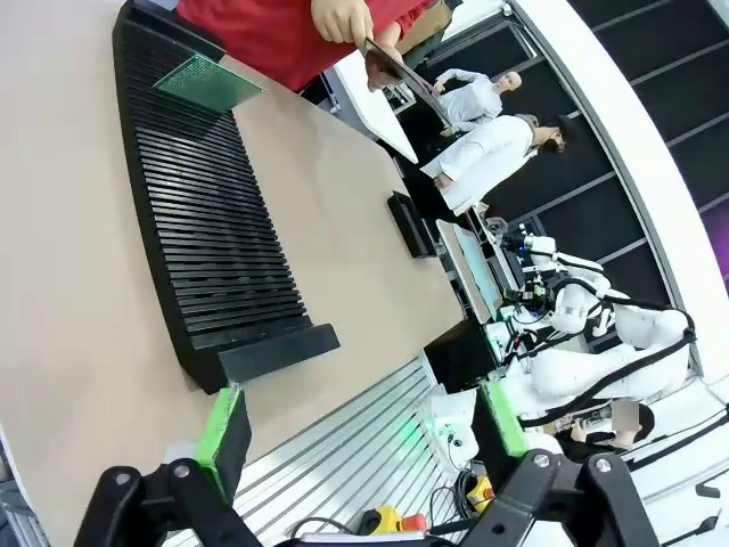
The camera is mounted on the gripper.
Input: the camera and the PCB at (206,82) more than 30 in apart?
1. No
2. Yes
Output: 1
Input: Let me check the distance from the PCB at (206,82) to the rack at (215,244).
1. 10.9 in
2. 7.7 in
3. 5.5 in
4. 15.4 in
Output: 2
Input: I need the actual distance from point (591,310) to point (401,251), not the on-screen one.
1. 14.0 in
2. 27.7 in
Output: 2
